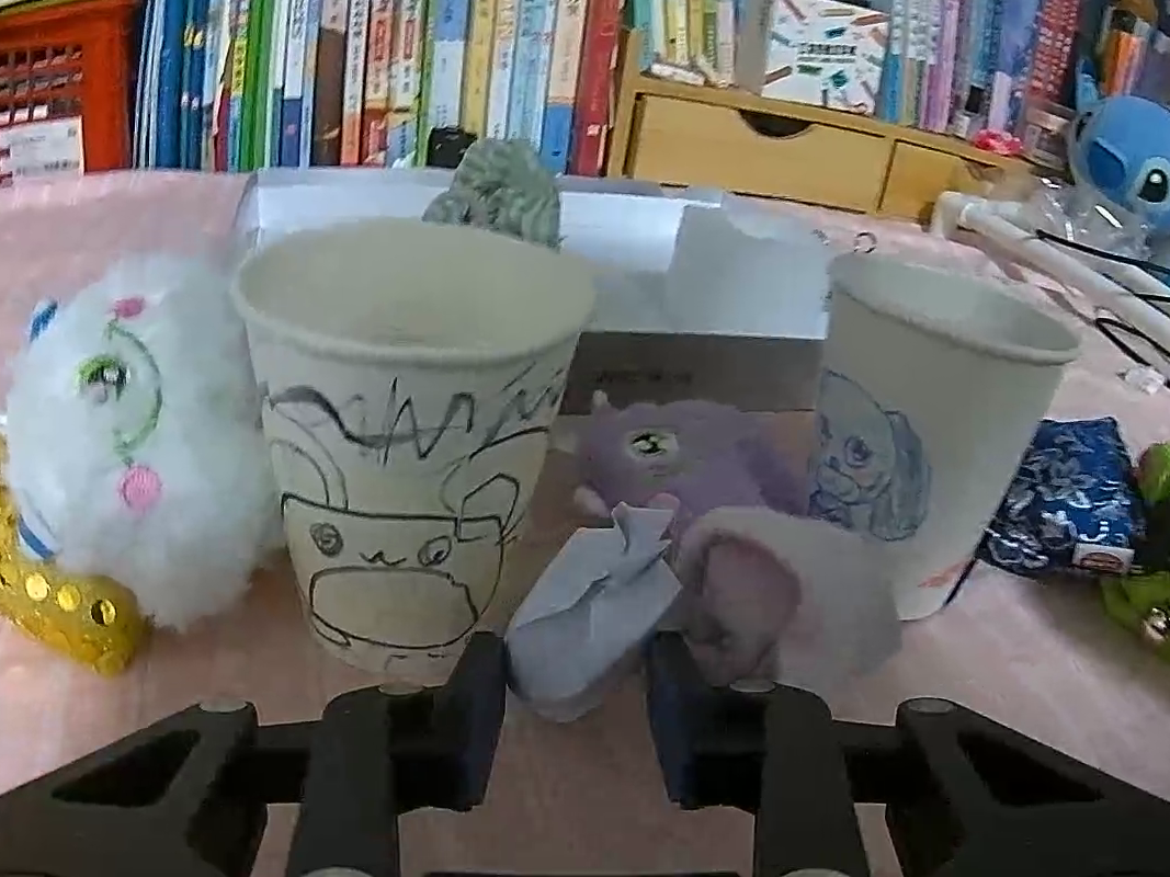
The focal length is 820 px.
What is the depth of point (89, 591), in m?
0.16
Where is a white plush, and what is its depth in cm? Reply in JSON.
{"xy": [138, 468], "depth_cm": 15.1}
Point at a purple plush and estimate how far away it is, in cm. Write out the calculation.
Pixel: (699, 458)
Edges: (578, 460), (803, 474)
Apparent size = √((803 - 578)² + (474 - 460)²) = 225 px
Real size ≈ 6.6 cm
Depth = focal length × real size / apparent size = 820 × 6.6 / 225 = 24.1 cm
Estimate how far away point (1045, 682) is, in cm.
21.0
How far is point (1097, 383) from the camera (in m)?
0.43
